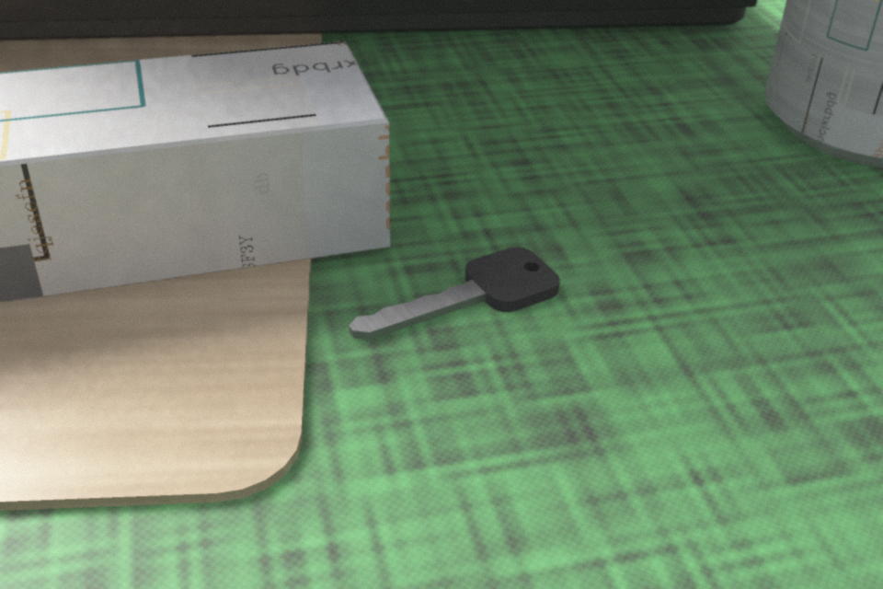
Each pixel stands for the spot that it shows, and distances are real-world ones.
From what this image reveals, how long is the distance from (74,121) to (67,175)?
0.053ft

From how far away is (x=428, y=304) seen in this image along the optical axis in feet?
0.764

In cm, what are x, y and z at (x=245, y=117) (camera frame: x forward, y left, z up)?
(22.8, 4.5, 4.0)

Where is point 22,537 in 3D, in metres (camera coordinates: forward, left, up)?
(0.180, 0.075, -0.043)

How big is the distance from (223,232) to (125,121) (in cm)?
3.3

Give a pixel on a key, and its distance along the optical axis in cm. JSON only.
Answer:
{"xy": [485, 281], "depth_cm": 24.0}

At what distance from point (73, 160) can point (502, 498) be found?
4.50 inches

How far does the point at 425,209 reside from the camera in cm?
27.1

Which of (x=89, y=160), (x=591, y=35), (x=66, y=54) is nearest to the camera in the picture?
(x=89, y=160)

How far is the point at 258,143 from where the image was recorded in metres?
0.224

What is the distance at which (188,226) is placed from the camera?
23.1 centimetres

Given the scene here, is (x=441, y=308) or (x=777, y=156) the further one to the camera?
(x=777, y=156)

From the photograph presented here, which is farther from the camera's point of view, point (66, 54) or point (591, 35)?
point (591, 35)

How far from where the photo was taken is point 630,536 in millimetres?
183

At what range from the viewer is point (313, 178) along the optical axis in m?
0.233

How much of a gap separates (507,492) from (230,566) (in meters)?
0.052

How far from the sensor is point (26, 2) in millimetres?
334

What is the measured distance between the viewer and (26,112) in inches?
8.95
